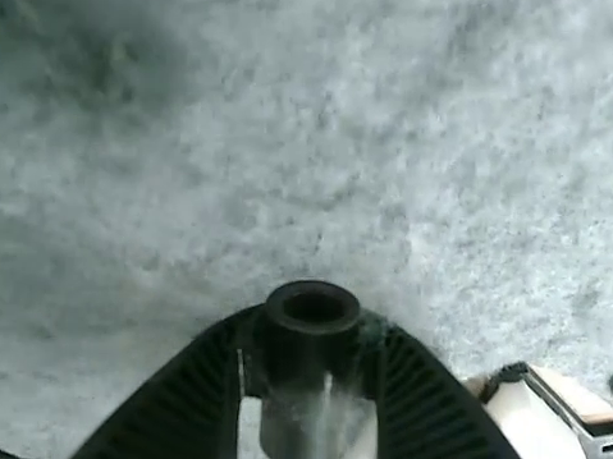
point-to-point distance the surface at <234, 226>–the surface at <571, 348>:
14.2cm
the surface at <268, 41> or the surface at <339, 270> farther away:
the surface at <339, 270>
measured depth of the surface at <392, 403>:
9.9cm
